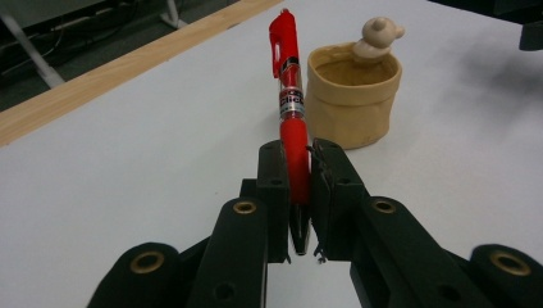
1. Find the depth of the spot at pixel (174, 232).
22.4 centimeters
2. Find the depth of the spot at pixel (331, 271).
20.2 centimeters
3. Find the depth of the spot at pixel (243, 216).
6.9 centimeters
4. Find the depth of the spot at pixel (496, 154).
26.7 centimeters
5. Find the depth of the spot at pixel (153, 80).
35.3 centimeters
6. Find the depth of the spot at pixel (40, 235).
22.4 centimeters
